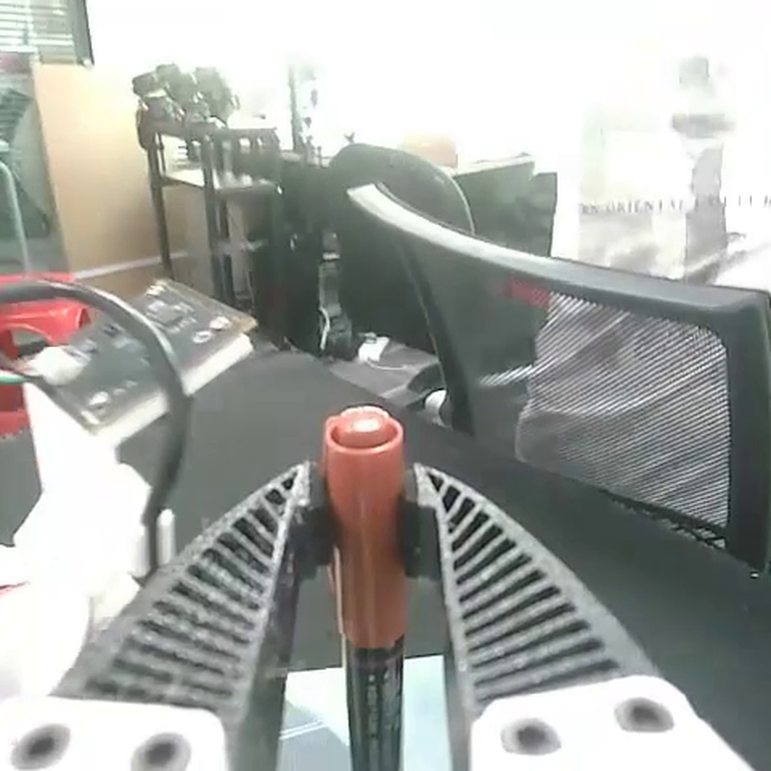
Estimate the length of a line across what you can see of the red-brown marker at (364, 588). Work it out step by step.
True span ~ 1.3 cm
Opposite edges: (336, 589), (405, 588)
Span in the image = sqrt((405 - 336)**2 + (589 - 588)**2) = 69 px
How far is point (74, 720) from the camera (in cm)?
7.3
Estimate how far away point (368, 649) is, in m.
0.14
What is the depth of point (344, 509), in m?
0.13
